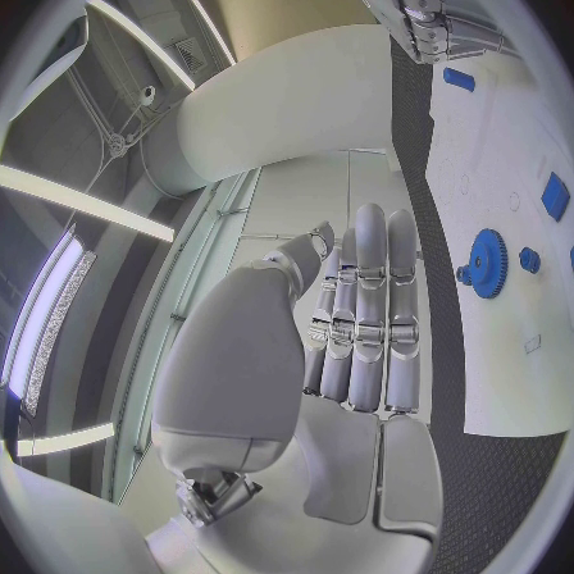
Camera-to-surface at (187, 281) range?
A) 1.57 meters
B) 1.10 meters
A)
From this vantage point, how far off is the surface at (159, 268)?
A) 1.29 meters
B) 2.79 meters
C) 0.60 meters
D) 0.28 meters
A)
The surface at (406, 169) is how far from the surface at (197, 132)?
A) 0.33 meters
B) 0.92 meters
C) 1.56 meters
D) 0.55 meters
C)
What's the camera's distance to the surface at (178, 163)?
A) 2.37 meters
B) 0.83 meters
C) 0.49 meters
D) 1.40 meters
D)
